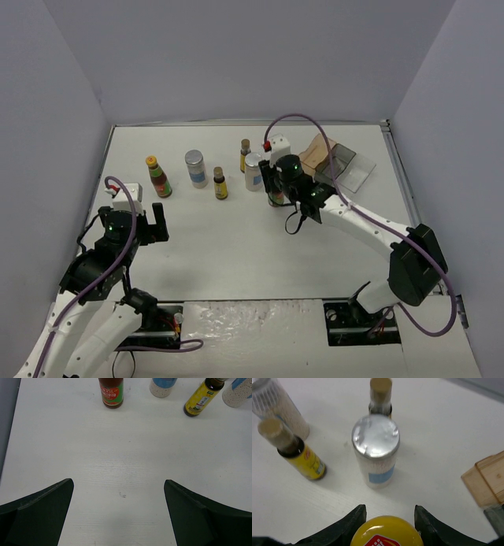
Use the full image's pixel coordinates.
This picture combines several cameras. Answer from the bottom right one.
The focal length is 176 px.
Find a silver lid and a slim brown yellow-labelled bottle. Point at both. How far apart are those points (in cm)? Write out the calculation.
Silver lid: pixel (375, 449), depth ≈ 20.1 cm
Slim brown yellow-labelled bottle: pixel (300, 456), depth ≈ 24.4 cm
Offset across the image ≈ 10.9 cm
Depth offset = 24.4 - 20.1 = 4.3 cm
Total distance = √(offset across the image² + depth offset²) = √(10.9² + 4.3²) = 11.7 cm
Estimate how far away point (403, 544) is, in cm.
7.6
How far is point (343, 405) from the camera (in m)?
0.383
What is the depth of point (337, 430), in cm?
36.5
